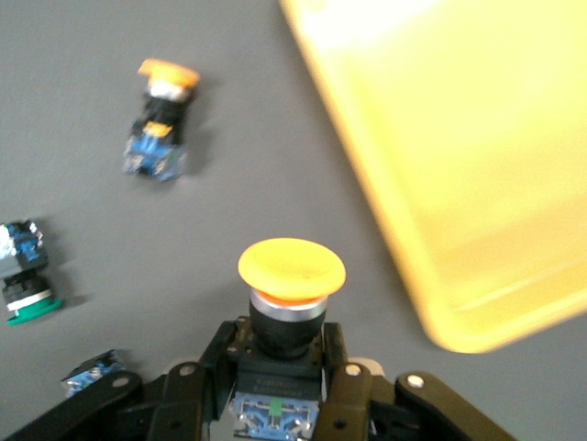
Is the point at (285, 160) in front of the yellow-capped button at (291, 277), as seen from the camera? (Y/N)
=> N
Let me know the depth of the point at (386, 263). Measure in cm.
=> In camera coordinates, the point at (386, 263) has a depth of 30.0 centimeters.
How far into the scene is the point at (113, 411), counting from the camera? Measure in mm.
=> The depth of the point at (113, 411) is 99 millimeters.
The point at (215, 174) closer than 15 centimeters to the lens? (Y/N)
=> N
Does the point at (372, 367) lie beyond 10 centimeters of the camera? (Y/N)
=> Y
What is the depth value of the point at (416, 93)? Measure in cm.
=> Measured from the camera, the point at (416, 93) is 26.8 centimeters away.
